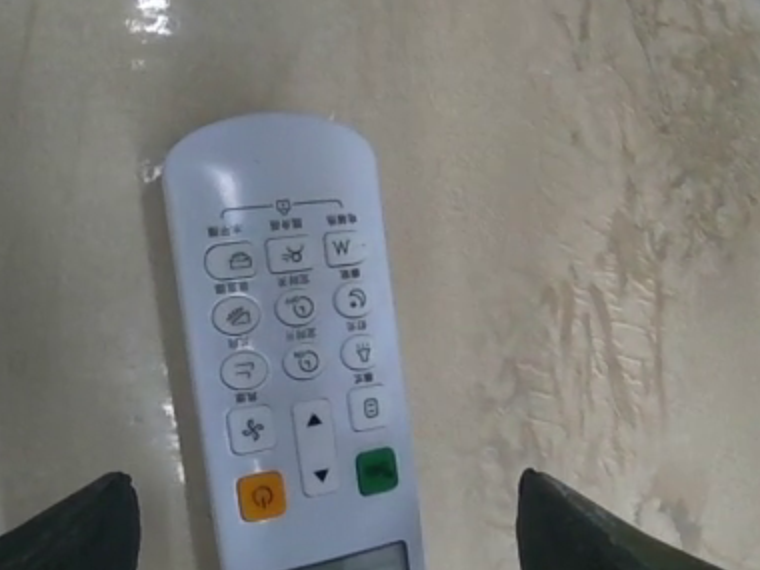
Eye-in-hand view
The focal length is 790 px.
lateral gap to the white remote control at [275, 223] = left: 11 millimeters
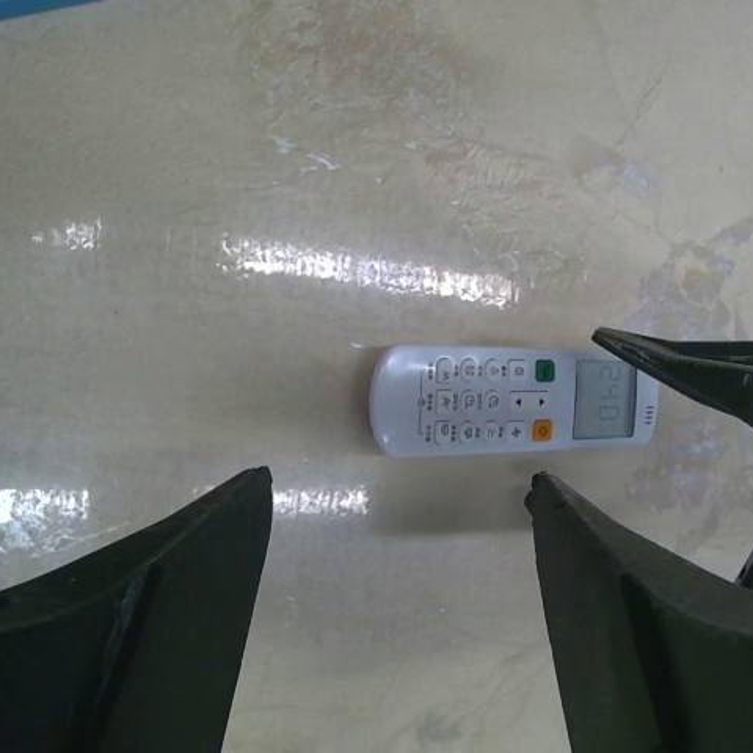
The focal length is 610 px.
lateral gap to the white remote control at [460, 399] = right: 20 millimeters
